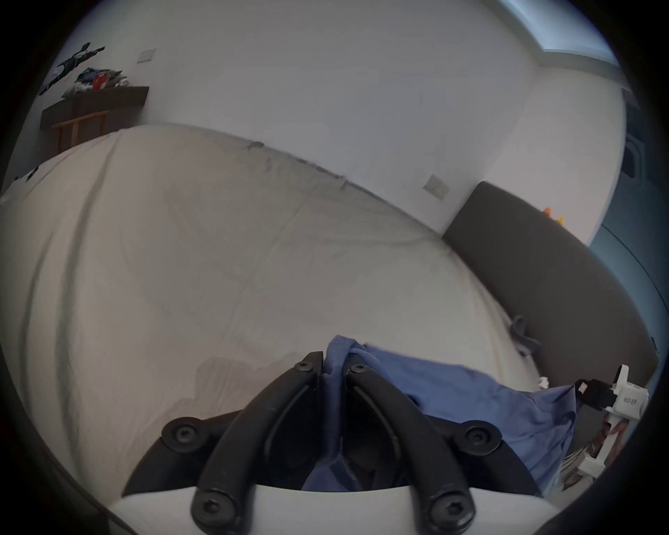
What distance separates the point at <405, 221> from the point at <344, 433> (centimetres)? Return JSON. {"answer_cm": 102.0}
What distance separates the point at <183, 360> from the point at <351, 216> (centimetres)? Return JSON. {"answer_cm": 55.3}
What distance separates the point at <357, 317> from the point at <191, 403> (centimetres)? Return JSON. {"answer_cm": 22.5}
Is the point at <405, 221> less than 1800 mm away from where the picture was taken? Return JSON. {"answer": true}
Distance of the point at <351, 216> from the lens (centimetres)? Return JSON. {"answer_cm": 59.1}
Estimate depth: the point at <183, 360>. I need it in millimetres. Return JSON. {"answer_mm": 125}
